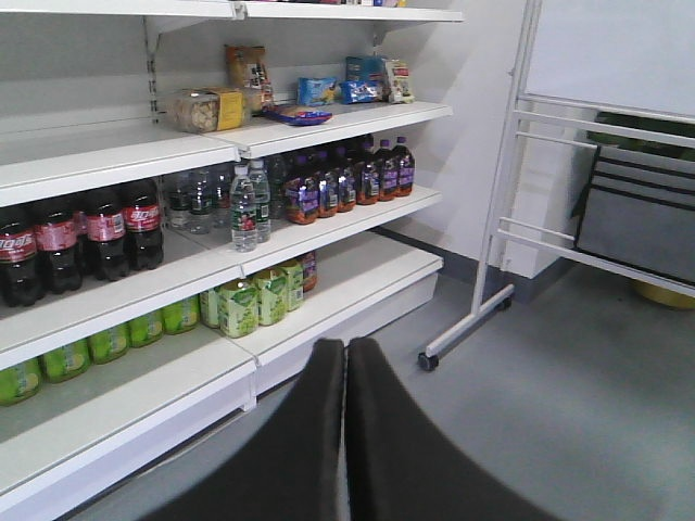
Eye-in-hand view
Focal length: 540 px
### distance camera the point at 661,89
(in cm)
126.4 centimeters.

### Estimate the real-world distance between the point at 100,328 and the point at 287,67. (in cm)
98.8 centimeters.

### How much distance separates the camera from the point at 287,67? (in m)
1.689 meters.

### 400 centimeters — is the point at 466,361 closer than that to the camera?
Yes.

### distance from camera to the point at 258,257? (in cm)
136.6 centimeters.

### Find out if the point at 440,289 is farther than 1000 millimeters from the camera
Yes.

